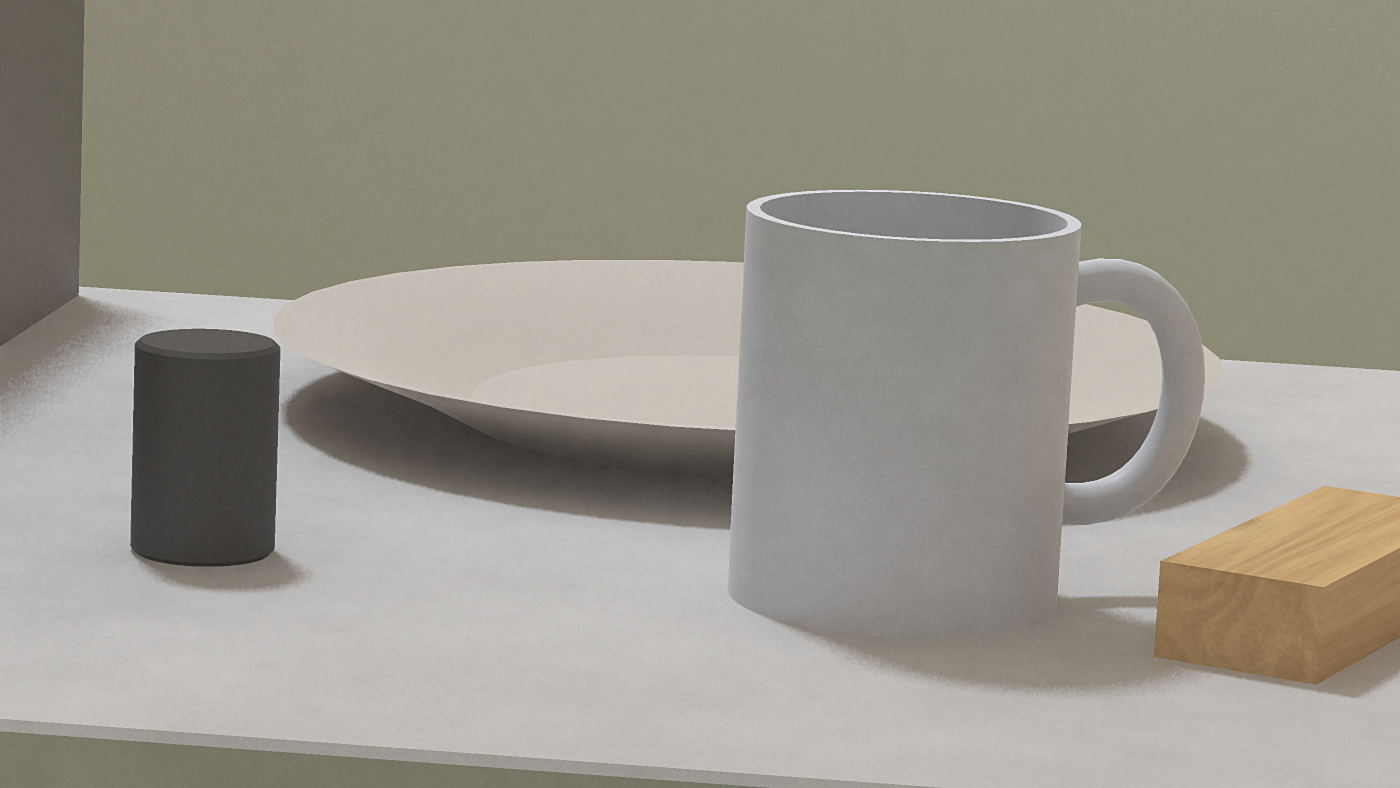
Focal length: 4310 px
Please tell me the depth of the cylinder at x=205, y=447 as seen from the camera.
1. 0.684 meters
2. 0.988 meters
2.
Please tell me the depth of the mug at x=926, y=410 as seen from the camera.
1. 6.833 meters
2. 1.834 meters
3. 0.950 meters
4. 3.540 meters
3.
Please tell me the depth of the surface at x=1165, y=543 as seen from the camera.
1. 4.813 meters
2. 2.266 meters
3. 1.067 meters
3.
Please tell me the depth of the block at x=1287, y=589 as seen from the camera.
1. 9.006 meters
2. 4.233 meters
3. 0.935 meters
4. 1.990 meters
3.
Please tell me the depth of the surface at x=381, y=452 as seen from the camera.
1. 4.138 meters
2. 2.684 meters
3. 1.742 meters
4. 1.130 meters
4.
